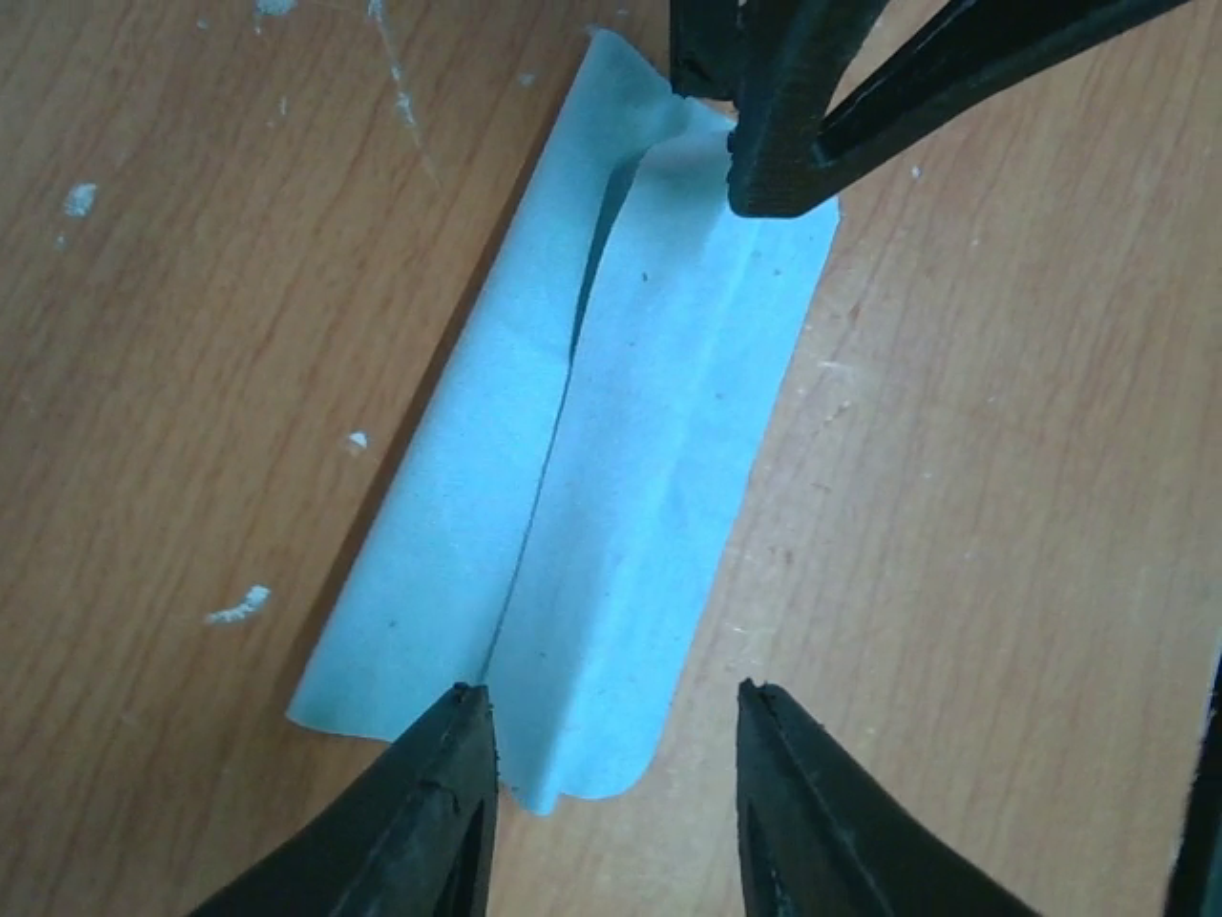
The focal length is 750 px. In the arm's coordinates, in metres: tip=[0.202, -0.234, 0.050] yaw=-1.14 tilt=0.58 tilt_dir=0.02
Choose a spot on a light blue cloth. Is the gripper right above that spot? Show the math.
Light blue cloth: at (541, 554)
Where the gripper would land: (558, 677)
Offset right in the image: about -0.002 m
Offset up in the image: about 0.022 m
Image right, in the arm's axes = (cos(yaw), sin(yaw)) = (cos(-1.14), sin(-1.14)) = (0.418, -0.909)
Image up, in the arm's axes = (-sin(yaw), cos(yaw)) = (0.909, 0.418)
Move = offset right * image right + offset up * image up = -0.002 * (0.418, -0.909) + 0.022 * (0.909, 0.418) = (0.019, 0.011) m
Target = tip + move = (0.202, -0.234) + (0.019, 0.011) = (0.221, -0.223) m
Length of the move = sqrt(0.019^2 + 0.011^2) = 0.022 m
Lined up (within 0.02 m)? 0.022 >= 0.02, so no
